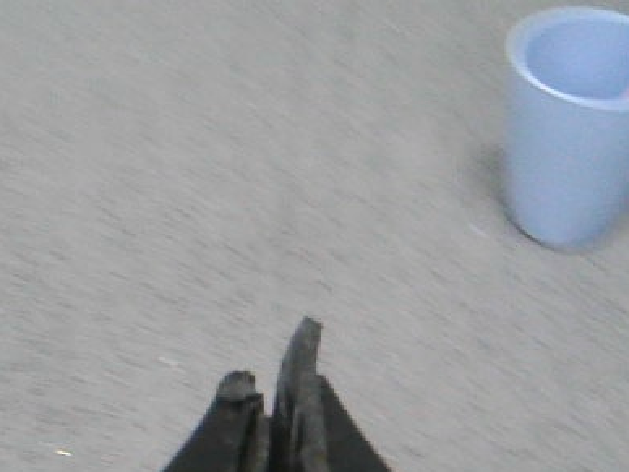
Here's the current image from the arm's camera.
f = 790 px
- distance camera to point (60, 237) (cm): 47
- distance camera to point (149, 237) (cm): 47
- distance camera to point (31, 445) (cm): 37
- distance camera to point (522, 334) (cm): 41
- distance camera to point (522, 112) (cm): 39
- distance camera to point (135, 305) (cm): 43
